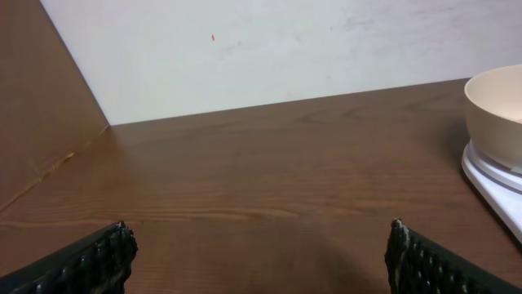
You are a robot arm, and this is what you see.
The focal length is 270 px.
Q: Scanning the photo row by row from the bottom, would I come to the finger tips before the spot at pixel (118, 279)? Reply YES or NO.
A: NO
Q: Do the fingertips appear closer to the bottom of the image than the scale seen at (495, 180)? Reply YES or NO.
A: YES
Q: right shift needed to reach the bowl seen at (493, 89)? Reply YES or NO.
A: YES
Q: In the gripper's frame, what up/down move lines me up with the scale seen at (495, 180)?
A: down 7 centimetres
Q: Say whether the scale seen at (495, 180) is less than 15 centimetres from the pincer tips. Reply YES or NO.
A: NO
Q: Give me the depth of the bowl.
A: 32 centimetres
